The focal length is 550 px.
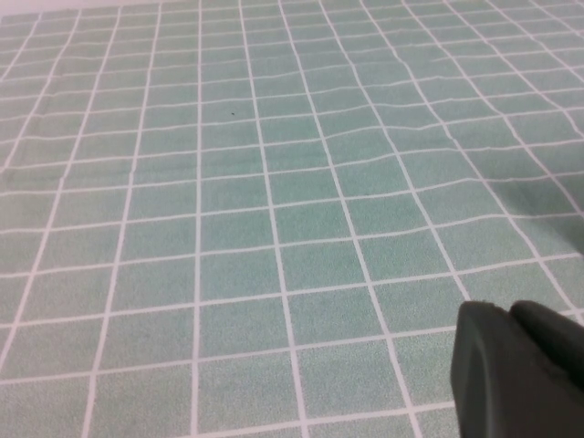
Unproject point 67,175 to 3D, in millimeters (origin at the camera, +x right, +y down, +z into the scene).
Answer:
(-160, -40, 404)

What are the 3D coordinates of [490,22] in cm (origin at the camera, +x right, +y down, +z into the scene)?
(21.3, -22.1, 59.0)

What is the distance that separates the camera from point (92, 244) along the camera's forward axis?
0.343m

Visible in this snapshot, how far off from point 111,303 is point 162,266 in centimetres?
3.6

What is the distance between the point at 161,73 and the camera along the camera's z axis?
53.2 cm

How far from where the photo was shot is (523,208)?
35.1 centimetres

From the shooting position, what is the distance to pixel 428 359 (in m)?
0.267

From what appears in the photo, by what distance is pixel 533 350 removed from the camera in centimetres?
8.8

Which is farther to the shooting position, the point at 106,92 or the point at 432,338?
the point at 106,92

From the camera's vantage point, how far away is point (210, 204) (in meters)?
0.371

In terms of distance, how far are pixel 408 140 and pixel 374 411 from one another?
0.233 metres

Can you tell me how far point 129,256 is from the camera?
1.093 feet

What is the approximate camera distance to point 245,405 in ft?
0.828

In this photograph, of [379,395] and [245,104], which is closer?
[379,395]

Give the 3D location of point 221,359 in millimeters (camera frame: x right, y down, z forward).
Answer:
(-33, 63, 273)

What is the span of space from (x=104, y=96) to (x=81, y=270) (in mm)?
230

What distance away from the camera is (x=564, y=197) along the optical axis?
0.358 m

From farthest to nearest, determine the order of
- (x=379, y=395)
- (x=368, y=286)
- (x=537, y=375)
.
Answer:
(x=368, y=286) > (x=379, y=395) > (x=537, y=375)

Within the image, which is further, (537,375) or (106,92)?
(106,92)

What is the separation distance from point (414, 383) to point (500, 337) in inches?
6.88

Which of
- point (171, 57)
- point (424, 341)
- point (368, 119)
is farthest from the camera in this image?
point (171, 57)

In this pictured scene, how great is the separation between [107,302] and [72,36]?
42.4cm

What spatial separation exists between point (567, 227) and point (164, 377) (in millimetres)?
247
